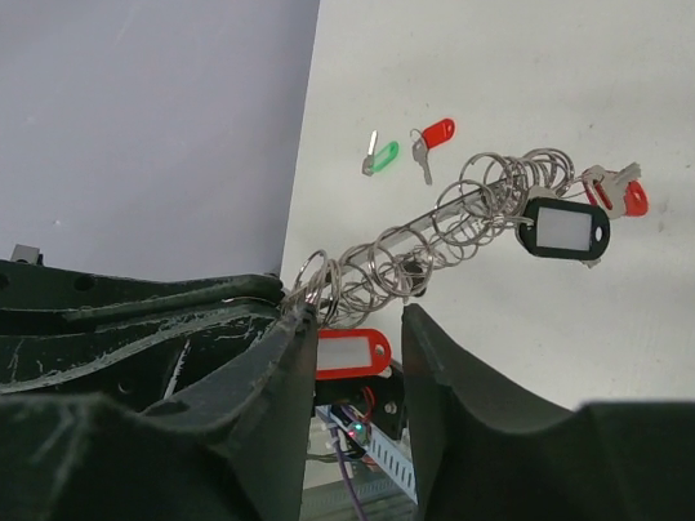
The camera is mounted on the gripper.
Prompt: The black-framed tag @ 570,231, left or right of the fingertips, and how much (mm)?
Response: right by 73 millimetres

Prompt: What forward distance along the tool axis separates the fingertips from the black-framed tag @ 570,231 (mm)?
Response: about 36 millimetres

